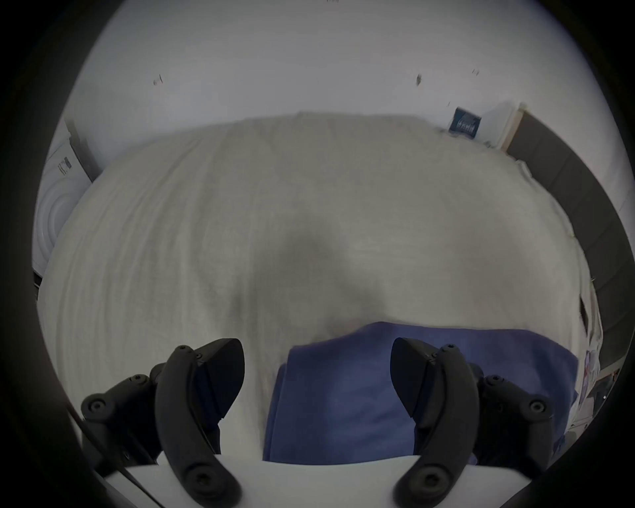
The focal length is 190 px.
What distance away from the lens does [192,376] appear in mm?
50

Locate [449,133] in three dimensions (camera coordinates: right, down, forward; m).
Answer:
(0.505, -0.467, 0.504)

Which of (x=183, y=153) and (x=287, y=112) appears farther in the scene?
(x=287, y=112)

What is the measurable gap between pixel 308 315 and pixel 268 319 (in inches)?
1.42

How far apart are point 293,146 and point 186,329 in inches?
13.95

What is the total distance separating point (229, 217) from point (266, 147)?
0.676ft

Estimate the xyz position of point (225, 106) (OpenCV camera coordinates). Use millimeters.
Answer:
(-336, -534, 482)

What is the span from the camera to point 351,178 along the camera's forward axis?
0.886 feet

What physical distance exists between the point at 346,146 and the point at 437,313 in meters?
0.339

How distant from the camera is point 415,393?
0.064 meters

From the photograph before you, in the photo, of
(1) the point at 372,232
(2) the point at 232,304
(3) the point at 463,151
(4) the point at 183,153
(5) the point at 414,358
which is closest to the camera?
(5) the point at 414,358

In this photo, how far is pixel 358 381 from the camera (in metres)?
0.127

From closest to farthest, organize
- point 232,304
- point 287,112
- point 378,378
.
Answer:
1. point 378,378
2. point 232,304
3. point 287,112

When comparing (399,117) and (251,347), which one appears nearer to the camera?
(251,347)

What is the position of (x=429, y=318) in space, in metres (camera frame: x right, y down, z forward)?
(0.109, 0.063, 0.157)

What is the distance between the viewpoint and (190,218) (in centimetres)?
21.9

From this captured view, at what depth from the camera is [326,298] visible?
16.7cm

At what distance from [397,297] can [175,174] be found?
0.447 metres

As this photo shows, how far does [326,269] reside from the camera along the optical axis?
0.603ft

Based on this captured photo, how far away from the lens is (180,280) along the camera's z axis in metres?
0.170

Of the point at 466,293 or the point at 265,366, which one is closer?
the point at 265,366

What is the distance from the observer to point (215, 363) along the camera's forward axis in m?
0.068

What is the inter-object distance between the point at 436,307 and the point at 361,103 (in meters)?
0.705
